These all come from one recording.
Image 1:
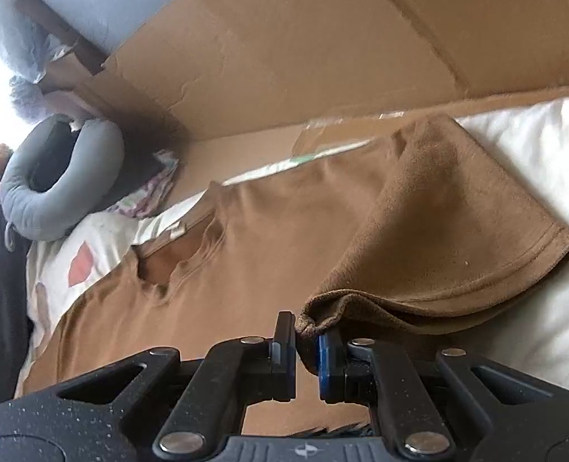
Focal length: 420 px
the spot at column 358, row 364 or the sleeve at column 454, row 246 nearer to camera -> That would be the spot at column 358, row 364.
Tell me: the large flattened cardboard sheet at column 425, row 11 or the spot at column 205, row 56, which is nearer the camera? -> The large flattened cardboard sheet at column 425, row 11, I think.
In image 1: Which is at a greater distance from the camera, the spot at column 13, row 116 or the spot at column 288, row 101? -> Looks like the spot at column 13, row 116.
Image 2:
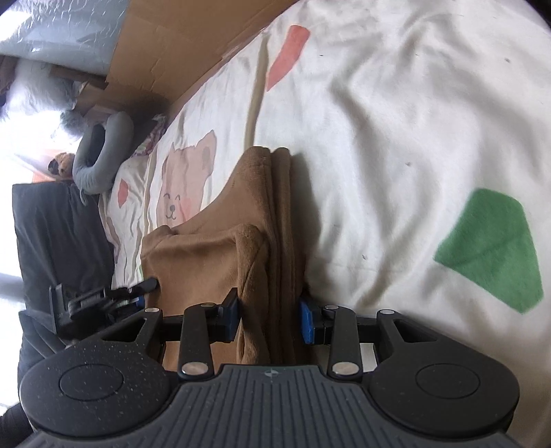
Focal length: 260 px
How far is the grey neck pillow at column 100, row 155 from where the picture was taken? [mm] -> It's roughly 573 mm from the lens.
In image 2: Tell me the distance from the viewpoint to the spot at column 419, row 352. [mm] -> 59 mm from the camera.
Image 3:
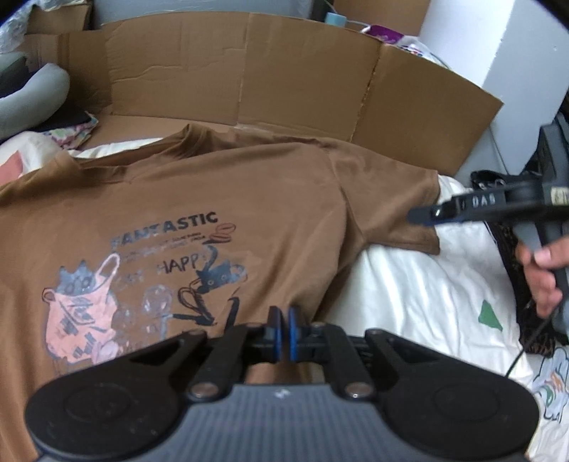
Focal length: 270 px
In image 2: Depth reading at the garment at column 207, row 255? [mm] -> The depth is 189 mm.
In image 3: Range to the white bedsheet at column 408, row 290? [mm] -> About 255 mm.
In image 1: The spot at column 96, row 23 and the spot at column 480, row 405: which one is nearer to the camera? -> The spot at column 480, row 405 is nearer the lens.
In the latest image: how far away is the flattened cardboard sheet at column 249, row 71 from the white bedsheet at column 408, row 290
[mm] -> Roughly 414 mm.
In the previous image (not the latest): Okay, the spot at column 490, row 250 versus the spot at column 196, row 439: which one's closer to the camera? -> The spot at column 196, row 439 sits closer.
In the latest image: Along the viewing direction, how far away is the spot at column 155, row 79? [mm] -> Maybe 382 mm.
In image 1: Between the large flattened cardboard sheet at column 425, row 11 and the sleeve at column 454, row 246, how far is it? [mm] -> Around 172 mm.
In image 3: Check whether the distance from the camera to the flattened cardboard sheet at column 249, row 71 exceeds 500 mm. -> No
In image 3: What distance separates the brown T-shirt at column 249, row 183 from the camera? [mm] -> It's 312 mm away.
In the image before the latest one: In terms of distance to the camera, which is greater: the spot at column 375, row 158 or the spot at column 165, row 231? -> The spot at column 165, row 231 sits farther back.
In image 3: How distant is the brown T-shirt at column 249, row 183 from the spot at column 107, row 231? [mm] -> That's roughly 176 mm.
